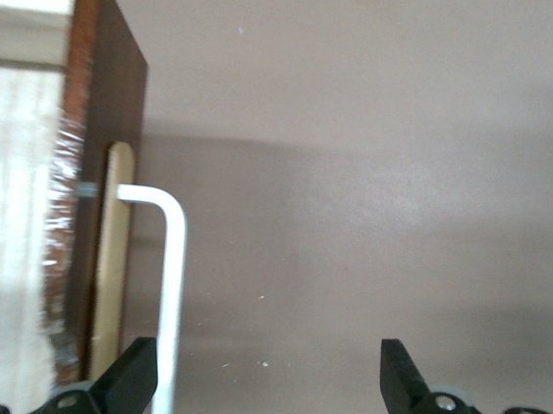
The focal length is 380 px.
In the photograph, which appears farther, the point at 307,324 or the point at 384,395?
the point at 307,324

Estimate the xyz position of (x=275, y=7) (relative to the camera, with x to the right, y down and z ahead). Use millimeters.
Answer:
(-1, -182, 348)

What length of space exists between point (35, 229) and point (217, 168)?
153mm

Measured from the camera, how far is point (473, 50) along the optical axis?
34.7 cm

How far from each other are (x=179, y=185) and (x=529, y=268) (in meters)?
0.317

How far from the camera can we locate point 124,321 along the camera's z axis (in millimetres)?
316

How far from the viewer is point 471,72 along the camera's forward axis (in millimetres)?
345

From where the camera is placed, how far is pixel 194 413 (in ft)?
1.012

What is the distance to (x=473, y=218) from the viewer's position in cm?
33.0

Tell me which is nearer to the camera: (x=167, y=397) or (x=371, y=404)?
(x=167, y=397)

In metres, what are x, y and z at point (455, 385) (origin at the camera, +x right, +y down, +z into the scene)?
(0.153, 0.152, 0.313)

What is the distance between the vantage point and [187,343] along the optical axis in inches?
12.40

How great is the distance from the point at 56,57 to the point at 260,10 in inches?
7.82

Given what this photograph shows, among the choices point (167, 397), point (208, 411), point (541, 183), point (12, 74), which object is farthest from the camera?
point (541, 183)

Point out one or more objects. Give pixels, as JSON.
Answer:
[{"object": "white handle", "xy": [174, 270]}]

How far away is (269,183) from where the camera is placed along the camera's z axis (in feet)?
1.085

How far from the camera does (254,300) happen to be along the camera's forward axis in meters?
0.319

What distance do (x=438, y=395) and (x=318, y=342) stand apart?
21.8 cm
